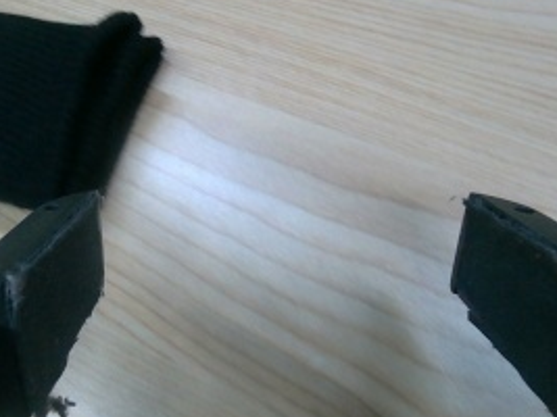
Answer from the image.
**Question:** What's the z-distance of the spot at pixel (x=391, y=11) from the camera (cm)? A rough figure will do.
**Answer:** 18 cm

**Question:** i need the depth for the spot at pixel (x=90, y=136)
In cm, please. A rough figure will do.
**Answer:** 14 cm

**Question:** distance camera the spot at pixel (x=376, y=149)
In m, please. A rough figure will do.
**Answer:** 0.15 m

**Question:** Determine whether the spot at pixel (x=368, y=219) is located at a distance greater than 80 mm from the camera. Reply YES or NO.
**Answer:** YES

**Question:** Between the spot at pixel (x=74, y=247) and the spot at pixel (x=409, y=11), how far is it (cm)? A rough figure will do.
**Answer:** 15 cm

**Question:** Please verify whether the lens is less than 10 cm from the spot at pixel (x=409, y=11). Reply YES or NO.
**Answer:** NO

